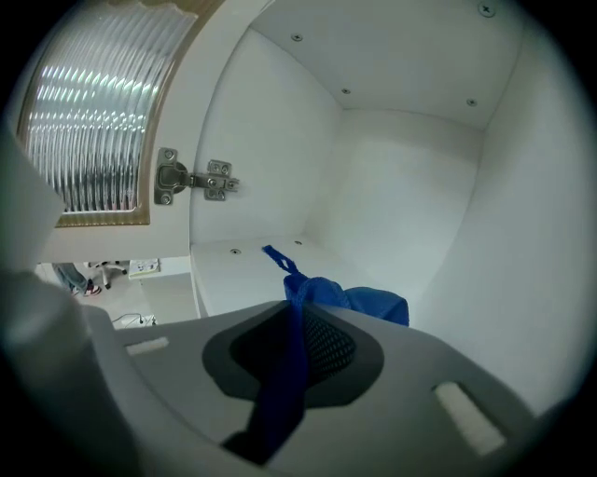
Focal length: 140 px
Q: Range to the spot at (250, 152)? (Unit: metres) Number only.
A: 0.166
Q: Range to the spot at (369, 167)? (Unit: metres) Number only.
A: 0.223
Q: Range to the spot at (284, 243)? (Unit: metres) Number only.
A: 0.256
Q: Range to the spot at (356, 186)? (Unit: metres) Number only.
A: 0.244
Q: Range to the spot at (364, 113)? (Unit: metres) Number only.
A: 0.209
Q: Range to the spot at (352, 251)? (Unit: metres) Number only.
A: 0.262
